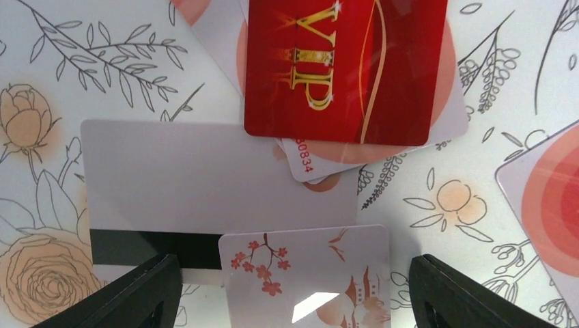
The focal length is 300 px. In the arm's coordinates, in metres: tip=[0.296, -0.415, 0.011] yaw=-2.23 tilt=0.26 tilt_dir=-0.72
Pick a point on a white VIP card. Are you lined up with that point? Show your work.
White VIP card: at (306, 277)
Where the gripper would land: (296, 268)
Error right in the image: about 0.003 m
Error up in the image: about -0.003 m
Image right, in the arm's axes = (cos(yaw), sin(yaw)) = (cos(-2.23), sin(-2.23)) = (-0.612, -0.790)
Image up, in the arm's axes = (-sin(yaw), cos(yaw)) = (0.790, -0.612)
Move = error right * image right + error up * image up = 0.003 * (-0.612, -0.790) + (-0.003) * (0.790, -0.612) = (-0.004, -0.001) m
New position = tip + move = (0.296, -0.415) + (-0.004, -0.001) = (0.292, -0.416) m
Length of the move = sqrt((-0.004)^2 + (-0.001)^2) = 0.004 m
Lined up (within 0.02 m)? 0.004 < 0.02, so yes
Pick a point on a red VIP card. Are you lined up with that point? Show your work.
Red VIP card: at (344, 54)
Where the gripper would land: (296, 268)
Error right in the image: about 0.014 m
Error up in the image: about 0.067 m
Image right, in the arm's axes = (cos(yaw), sin(yaw)) = (cos(-2.23), sin(-2.23)) = (-0.612, -0.790)
Image up, in the arm's axes = (-sin(yaw), cos(yaw)) = (0.790, -0.612)
Move = error right * image right + error up * image up = 0.014 * (-0.612, -0.790) + 0.067 * (0.790, -0.612) = (0.044, -0.052) m
New position = tip + move = (0.296, -0.415) + (0.044, -0.052) = (0.340, -0.467) m
Length of the move = sqrt(0.044^2 + (-0.052)^2) = 0.068 m
Lined up (within 0.02 m)? 0.068 >= 0.02, so no
